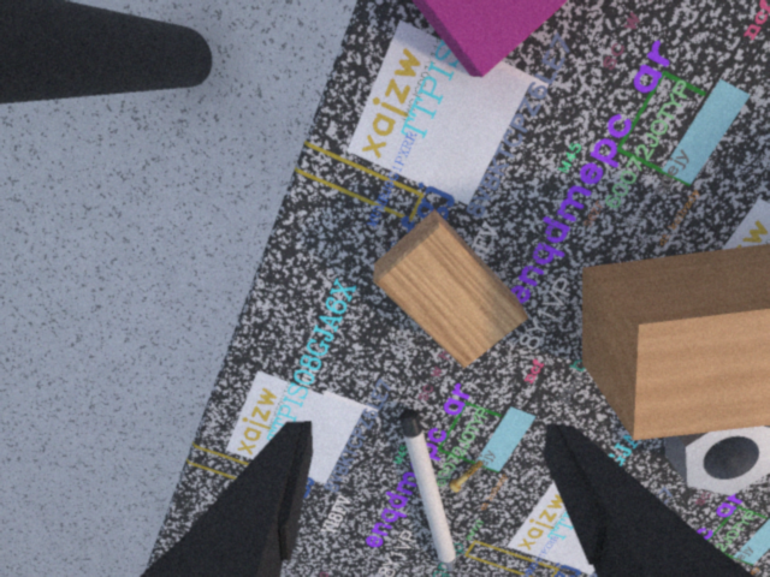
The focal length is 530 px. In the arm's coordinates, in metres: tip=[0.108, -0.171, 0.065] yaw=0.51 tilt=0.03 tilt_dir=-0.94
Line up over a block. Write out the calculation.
Block: at (449, 290)
Going straight down, the gripper lands at: (411, 289)
Error right in the picture ~ 0.015 m
Error up in the picture ~ 0.000 m
Picture right, in the arm's axes = (cos(yaw), sin(yaw)) = (cos(0.51), sin(0.51)) = (0.873, 0.488)
Picture up, in the arm's axes = (-sin(yaw), cos(yaw)) = (-0.488, 0.873)
Move = error right * picture right + error up * picture up = 0.015 * (0.873, 0.488) + 0.000 * (-0.488, 0.873) = (0.013, 0.007) m
Target = tip + move = (0.108, -0.171) + (0.013, 0.007) = (0.121, -0.164) m
Distance to move = sqrt(0.013**2 + 0.007**2) = 0.015 m
Lined up before the move (within 0.02 m)? 0.015 < 0.02, so yes
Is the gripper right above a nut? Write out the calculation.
Nut: at (722, 459)
Going straight down, the gripper lands at: (411, 289)
Error right in the picture ~ 0.150 m
Error up in the picture ~ -0.091 m
Picture right, in the arm's axes = (cos(yaw), sin(yaw)) = (cos(0.51), sin(0.51)) = (0.873, 0.488)
Picture up, in the arm's axes = (-sin(yaw), cos(yaw)) = (-0.488, 0.873)
Move = error right * picture right + error up * picture up = 0.150 * (0.873, 0.488) + (-0.091) * (-0.488, 0.873) = (0.175, -0.006) m
Target = tip + move = (0.108, -0.171) + (0.175, -0.006) = (0.283, -0.177) m
Distance to move = sqrt(0.175**2 + (-0.006)**2) = 0.175 m
Lined up (within 0.02 m)? 0.175 >= 0.02, so no
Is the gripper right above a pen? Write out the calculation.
Pen: at (427, 486)
Going straight down, the gripper lands at: (411, 289)
Error right in the picture ~ 0.012 m
Error up in the picture ~ -0.108 m
Picture right, in the arm's axes = (cos(yaw), sin(yaw)) = (cos(0.51), sin(0.51)) = (0.873, 0.488)
Picture up, in the arm's axes = (-sin(yaw), cos(yaw)) = (-0.488, 0.873)
Move = error right * picture right + error up * picture up = 0.012 * (0.873, 0.488) + (-0.108) * (-0.488, 0.873) = (0.063, -0.088) m
Target = tip + move = (0.108, -0.171) + (0.063, -0.088) = (0.171, -0.259) m
Distance to move = sqrt(0.063**2 + (-0.088)**2) = 0.108 m
Lined up (within 0.02 m)? 0.108 >= 0.02, so no
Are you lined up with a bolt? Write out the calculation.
Bolt: at (465, 476)
Going straight down, the gripper lands at: (411, 289)
Error right in the picture ~ 0.030 m
Error up in the picture ~ -0.107 m
Picture right, in the arm's axes = (cos(yaw), sin(yaw)) = (cos(0.51), sin(0.51)) = (0.873, 0.488)
Picture up, in the arm's axes = (-sin(yaw), cos(yaw)) = (-0.488, 0.873)
Move = error right * picture right + error up * picture up = 0.030 * (0.873, 0.488) + (-0.107) * (-0.488, 0.873) = (0.078, -0.079) m
Target = tip + move = (0.108, -0.171) + (0.078, -0.079) = (0.186, -0.250) m
Distance to move = sqrt(0.078**2 + (-0.079)**2) = 0.111 m
Lined up (within 0.02 m)? 0.111 >= 0.02, so no
